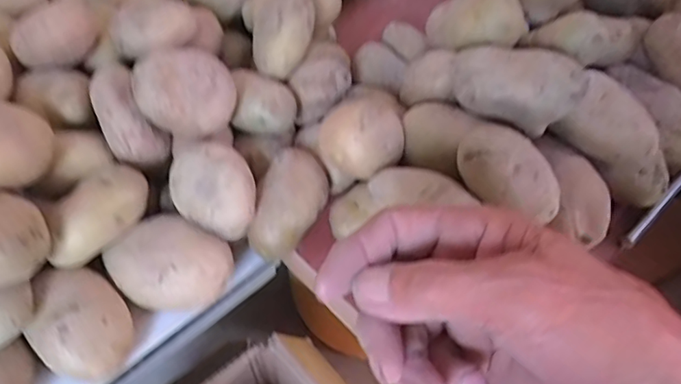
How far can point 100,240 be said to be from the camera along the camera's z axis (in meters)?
0.362

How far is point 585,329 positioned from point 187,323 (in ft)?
0.932

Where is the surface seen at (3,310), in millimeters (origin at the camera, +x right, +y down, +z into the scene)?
(-202, 71, 326)

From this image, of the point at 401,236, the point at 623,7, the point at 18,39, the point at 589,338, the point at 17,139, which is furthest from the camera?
the point at 623,7

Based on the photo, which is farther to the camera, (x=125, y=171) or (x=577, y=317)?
(x=125, y=171)

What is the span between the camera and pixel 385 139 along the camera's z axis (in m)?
0.379

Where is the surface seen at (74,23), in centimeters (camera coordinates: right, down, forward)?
(-19.9, -12.6, 40.6)

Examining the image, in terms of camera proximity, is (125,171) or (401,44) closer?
(125,171)

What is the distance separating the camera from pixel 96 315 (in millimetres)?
350

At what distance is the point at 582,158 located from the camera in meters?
0.412

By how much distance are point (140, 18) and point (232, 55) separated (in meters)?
0.095

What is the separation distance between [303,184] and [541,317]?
22.9 cm

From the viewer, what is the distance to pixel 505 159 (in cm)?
34.7

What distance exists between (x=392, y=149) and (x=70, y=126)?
233 mm

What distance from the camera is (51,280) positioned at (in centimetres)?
36.3

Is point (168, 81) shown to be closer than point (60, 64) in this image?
Yes

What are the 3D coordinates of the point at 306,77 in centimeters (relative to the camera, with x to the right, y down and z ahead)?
(-2.7, -9.2, 43.7)

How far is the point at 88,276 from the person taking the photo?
37.3 centimetres

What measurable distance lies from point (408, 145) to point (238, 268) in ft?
0.516

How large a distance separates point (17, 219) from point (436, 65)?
30.3 cm

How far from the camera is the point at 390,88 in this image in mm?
479

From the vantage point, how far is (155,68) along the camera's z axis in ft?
1.197

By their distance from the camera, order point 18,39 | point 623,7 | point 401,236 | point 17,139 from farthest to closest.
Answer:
point 623,7 → point 18,39 → point 17,139 → point 401,236
